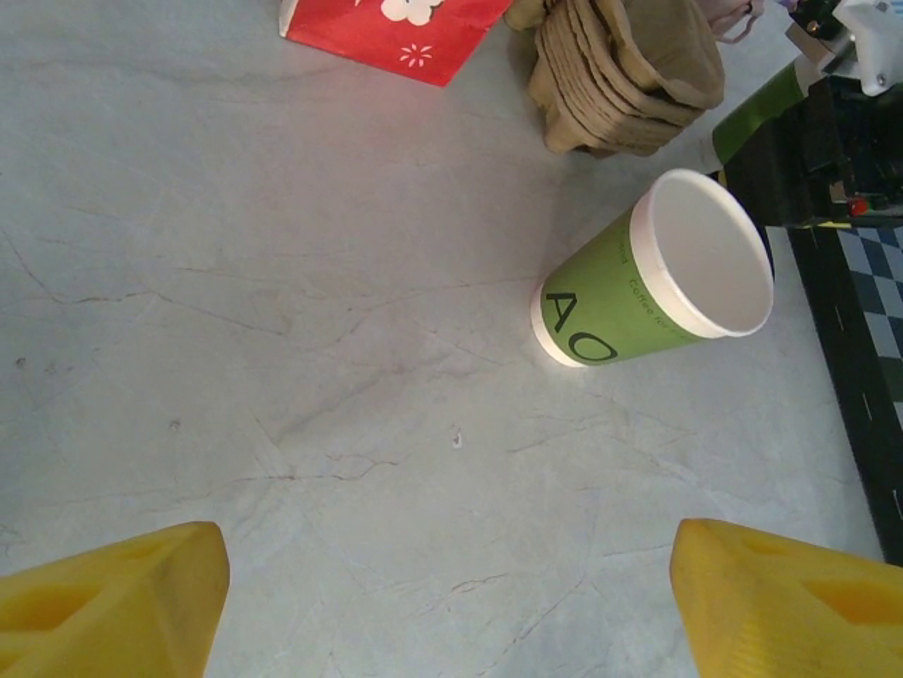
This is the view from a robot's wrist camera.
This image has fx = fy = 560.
### Which side of the cup do I nudge, right or left, so it ends up closer to the middle of the image?
1. right
2. left
1.

### Which way should the camera pan to push the cup out of the frame as quickly as possible: right or left?
1. right
2. left
2.

